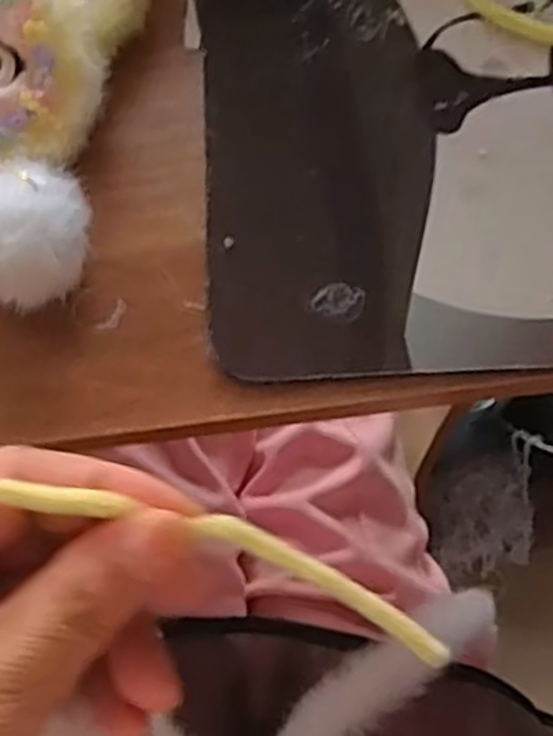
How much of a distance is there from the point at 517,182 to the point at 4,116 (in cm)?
17.2

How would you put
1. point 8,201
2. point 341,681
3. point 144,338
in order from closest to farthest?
point 8,201 → point 144,338 → point 341,681

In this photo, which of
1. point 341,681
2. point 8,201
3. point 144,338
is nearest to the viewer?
point 8,201

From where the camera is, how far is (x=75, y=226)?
0.843 ft

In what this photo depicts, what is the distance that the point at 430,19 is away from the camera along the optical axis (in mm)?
315

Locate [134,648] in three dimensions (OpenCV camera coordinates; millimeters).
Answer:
(-34, 66, 201)

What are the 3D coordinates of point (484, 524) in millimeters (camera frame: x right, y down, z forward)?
(204, 153, 853)

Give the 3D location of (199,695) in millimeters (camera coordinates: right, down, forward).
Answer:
(-37, 153, 403)

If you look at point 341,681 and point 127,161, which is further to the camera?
point 341,681

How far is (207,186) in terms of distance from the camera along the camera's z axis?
289mm

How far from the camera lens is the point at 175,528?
0.19 metres

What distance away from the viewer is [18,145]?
10.51 inches

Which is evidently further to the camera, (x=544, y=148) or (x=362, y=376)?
(x=544, y=148)

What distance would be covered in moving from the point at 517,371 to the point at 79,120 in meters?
0.16

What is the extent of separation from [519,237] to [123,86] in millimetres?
151

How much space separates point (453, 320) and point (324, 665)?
19.0 centimetres

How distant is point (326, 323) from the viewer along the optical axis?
26.8cm

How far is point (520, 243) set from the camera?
28.0cm

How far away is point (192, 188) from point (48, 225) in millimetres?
61

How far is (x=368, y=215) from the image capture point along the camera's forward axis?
0.28 metres

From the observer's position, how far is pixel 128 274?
27.9 centimetres

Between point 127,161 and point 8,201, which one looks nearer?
point 8,201

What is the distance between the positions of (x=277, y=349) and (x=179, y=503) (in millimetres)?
84
